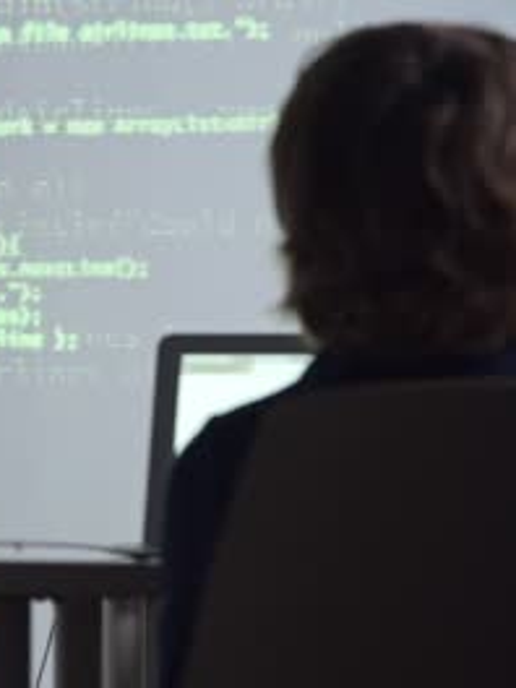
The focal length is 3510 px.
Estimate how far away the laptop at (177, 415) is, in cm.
418.4
